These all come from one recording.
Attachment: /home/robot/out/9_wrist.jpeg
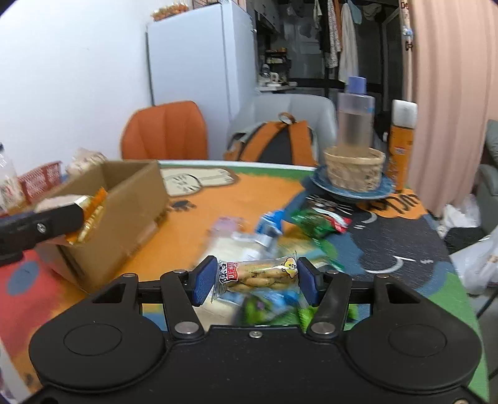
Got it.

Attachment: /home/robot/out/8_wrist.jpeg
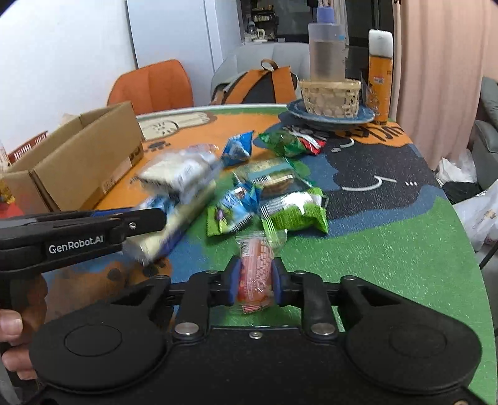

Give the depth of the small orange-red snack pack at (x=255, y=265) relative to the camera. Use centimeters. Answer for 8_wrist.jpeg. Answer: 13.2 cm.
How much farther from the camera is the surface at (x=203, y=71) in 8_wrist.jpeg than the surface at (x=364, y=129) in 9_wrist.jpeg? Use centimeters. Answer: 71.0 cm.
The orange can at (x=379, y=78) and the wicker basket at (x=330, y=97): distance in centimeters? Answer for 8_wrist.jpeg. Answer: 12.6 cm.
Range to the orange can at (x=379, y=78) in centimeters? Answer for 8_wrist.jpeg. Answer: 33.8 cm.
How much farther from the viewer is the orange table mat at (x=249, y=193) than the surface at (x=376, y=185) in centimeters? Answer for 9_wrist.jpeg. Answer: 6.7 cm.
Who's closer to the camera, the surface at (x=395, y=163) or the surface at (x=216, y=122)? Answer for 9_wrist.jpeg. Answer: The surface at (x=395, y=163).
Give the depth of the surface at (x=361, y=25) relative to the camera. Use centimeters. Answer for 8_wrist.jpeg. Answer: 214.2 cm.
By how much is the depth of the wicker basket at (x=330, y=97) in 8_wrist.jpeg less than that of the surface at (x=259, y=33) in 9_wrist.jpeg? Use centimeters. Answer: 187.0 cm.
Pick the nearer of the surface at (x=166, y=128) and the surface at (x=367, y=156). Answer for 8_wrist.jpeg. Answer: The surface at (x=367, y=156).
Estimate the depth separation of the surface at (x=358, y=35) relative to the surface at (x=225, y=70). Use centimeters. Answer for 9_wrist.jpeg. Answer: 124.0 cm.
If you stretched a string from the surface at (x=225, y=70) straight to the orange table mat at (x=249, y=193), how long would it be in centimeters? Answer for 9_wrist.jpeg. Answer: 90.0 cm.
